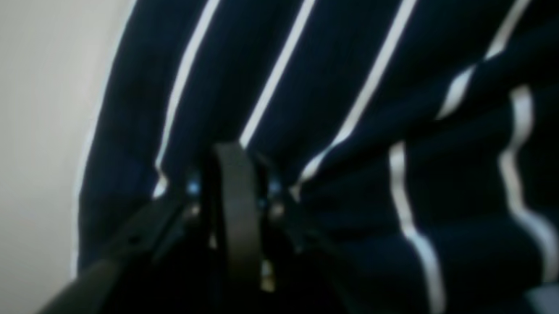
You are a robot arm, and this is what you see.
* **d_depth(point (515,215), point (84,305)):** 2.7 in
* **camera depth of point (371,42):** 5.3 in
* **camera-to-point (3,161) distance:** 4.6 in
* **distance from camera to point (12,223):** 4.6 in
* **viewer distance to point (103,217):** 4.8 in
